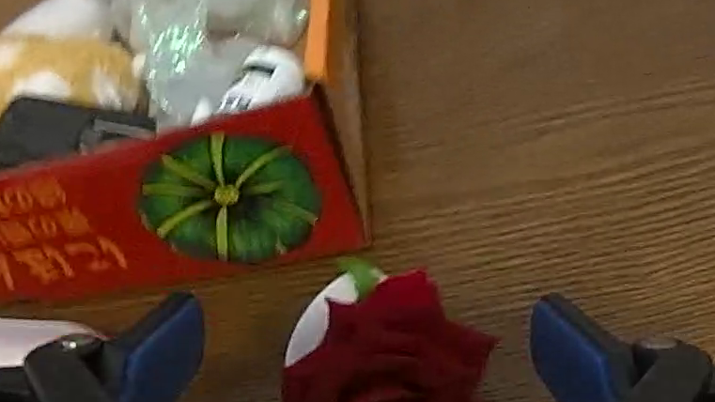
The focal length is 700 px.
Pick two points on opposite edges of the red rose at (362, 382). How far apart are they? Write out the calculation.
Actual span ≈ 4.9 cm
Opposite edges: (281, 381), (482, 385)
Span in pixels = √((482 - 281)² + (385 - 381)²) = 201 px
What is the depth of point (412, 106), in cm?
29.0
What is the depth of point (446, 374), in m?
0.16
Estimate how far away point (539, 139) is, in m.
0.26
